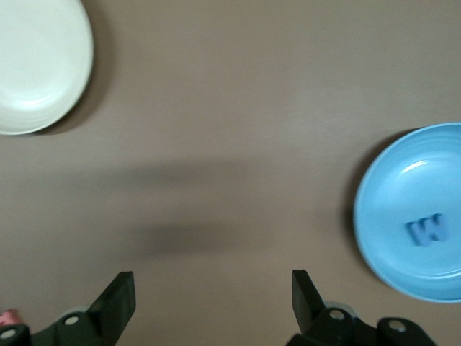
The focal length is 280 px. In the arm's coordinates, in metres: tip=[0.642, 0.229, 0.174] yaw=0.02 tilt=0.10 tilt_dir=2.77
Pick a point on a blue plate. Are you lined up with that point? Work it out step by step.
Blue plate: at (403, 187)
Where the gripper would land: (235, 211)
Error right in the picture: about 0.194 m
Error up in the picture: about 0.030 m
Picture right, in the arm's axes = (cos(yaw), sin(yaw)) = (cos(0.02), sin(0.02)) = (1.000, 0.020)
Picture up, in the arm's axes = (-sin(yaw), cos(yaw)) = (-0.020, 1.000)
Move = error right * picture right + error up * picture up = 0.194 * (1.000, 0.020) + 0.030 * (-0.020, 1.000) = (0.193, 0.034) m
New position = tip + move = (0.642, 0.229) + (0.193, 0.034) = (0.835, 0.263) m
Length of the move = sqrt(0.193^2 + 0.034^2) = 0.196 m
Lined up (within 0.02 m)? 0.196 >= 0.02, so no
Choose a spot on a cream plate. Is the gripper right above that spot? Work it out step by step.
Cream plate: at (36, 65)
Where the gripper would land: (235, 211)
Error right in the picture: about -0.241 m
Error up in the picture: about 0.181 m
Picture right, in the arm's axes = (cos(yaw), sin(yaw)) = (cos(0.02), sin(0.02)) = (1.000, 0.020)
Picture up, in the arm's axes = (-sin(yaw), cos(yaw)) = (-0.020, 1.000)
Move = error right * picture right + error up * picture up = -0.241 * (1.000, 0.020) + 0.181 * (-0.020, 1.000) = (-0.245, 0.176) m
New position = tip + move = (0.642, 0.229) + (-0.245, 0.176) = (0.397, 0.405) m
Length of the move = sqrt((-0.245)^2 + 0.176^2) = 0.302 m
Lined up (within 0.02 m)? 0.302 >= 0.02, so no
